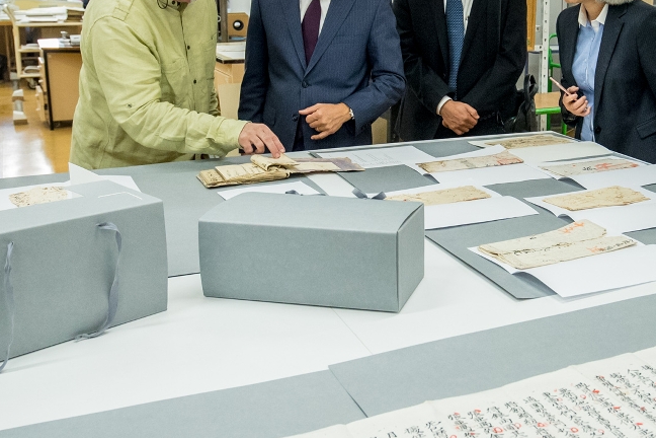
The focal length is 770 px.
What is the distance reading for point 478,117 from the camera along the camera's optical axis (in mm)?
2749

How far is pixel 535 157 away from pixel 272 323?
1.19m

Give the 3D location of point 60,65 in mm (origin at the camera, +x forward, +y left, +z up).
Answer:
(6377, 2304, 1319)

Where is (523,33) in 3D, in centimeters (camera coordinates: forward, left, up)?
(288, -71, 68)

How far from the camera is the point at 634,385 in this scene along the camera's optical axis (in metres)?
1.00

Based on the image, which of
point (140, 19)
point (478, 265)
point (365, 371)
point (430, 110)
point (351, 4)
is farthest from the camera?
point (430, 110)

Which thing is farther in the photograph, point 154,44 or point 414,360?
point 154,44

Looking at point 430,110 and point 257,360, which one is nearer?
point 257,360

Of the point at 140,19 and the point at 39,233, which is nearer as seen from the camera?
the point at 39,233

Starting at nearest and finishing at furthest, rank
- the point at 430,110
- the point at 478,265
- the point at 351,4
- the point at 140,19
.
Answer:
the point at 478,265
the point at 140,19
the point at 351,4
the point at 430,110

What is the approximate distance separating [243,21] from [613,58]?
438 centimetres

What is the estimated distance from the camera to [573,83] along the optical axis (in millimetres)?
2547

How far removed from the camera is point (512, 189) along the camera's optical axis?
5.99 ft

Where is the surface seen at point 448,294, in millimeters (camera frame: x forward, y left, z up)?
(1277, -192, -120)

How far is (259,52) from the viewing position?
2.42m

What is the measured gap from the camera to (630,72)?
90.7 inches

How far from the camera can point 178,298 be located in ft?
4.14

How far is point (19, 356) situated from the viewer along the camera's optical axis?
1.07 meters

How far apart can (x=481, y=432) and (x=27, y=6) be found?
912cm

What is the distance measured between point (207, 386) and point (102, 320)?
0.80 feet

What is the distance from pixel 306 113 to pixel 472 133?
3.19 feet

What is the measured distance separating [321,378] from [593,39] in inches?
71.9

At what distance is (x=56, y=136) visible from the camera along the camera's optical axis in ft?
20.2
